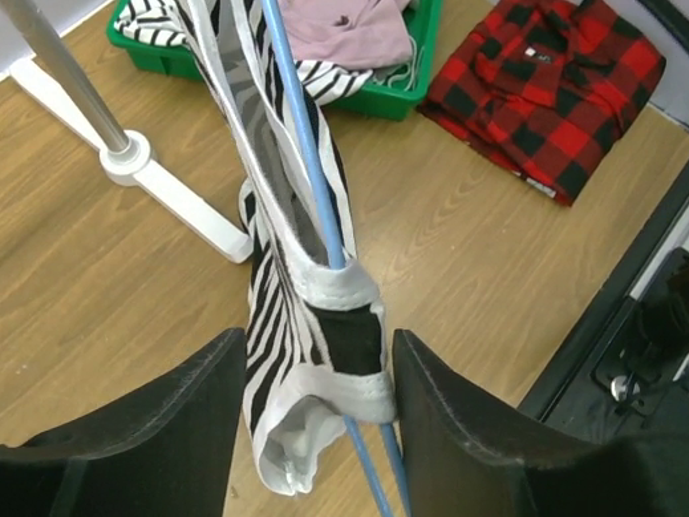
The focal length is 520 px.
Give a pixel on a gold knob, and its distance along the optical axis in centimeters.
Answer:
Not found
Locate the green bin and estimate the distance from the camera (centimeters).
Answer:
(397, 96), 59 cm
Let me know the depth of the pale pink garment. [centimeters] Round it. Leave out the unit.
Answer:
66
